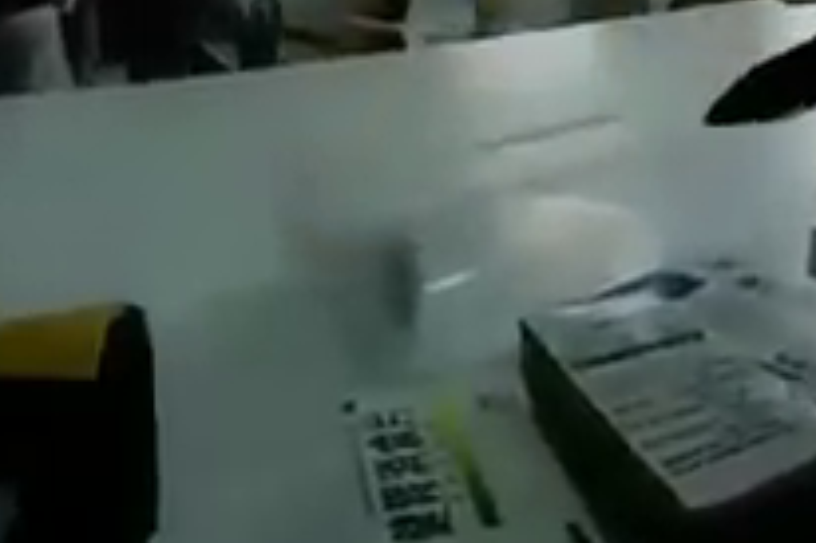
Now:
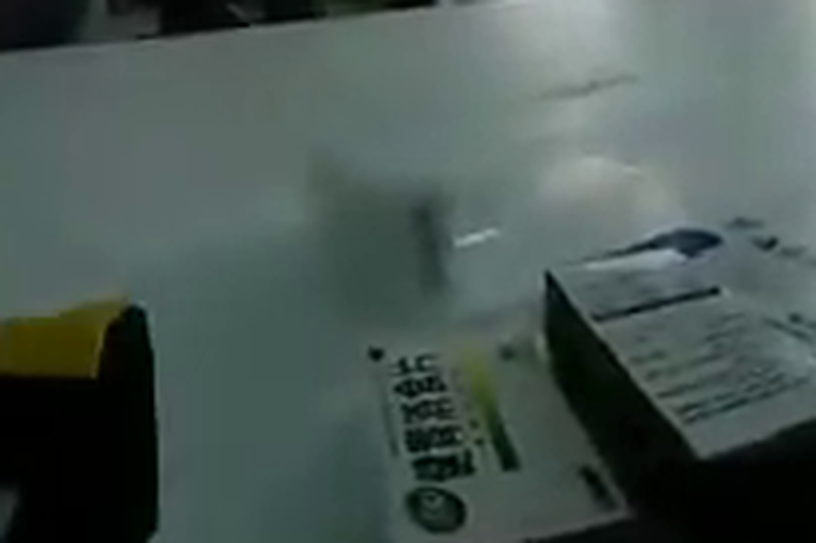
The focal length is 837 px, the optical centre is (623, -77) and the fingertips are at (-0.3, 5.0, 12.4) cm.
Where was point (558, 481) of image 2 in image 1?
[543, 538]
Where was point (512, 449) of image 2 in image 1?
[493, 505]
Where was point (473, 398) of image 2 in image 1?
[450, 452]
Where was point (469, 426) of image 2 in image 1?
[447, 481]
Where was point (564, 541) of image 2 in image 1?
out of view
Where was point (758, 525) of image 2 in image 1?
out of view
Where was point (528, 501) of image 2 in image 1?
out of view
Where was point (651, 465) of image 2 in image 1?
[640, 519]
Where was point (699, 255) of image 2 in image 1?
[680, 298]
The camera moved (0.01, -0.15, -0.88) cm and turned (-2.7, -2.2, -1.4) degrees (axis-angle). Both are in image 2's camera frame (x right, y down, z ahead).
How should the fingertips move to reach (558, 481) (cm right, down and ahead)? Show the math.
In image 1: (543, 538)
Lens distortion: too large to triangulate
Depth ≈ 18.7 cm
Right of the camera ≈ -1.7 cm
Down from the camera ≈ 14.9 cm
Offset = (right, down, depth) - fingertips = (-1.7, 14.9, 18.7) - (-0.3, 5.0, 12.4) = (-1.4, 9.9, 6.3) cm
Between the fingers? no
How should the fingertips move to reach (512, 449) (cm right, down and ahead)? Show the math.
In image 1: (493, 505)
Lens distortion: too large to triangulate
Depth ≈ 20.2 cm
Right of the camera ≈ -3.1 cm
Down from the camera ≈ 14.9 cm
Offset = (right, down, depth) - fingertips = (-3.1, 14.9, 20.2) - (-0.3, 5.0, 12.4) = (-2.8, 9.9, 7.8) cm
Between the fingers? no
